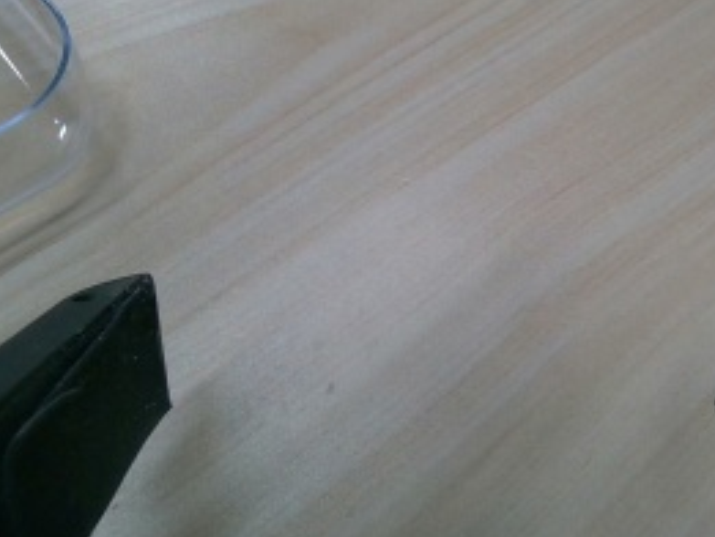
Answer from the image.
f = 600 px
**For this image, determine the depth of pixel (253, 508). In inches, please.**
4.8in.

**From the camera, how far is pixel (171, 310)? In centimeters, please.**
13.6cm.

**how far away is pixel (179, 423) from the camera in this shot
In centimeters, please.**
12.7cm.

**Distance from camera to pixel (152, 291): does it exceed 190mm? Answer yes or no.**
No.

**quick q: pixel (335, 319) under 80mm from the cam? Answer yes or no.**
No.

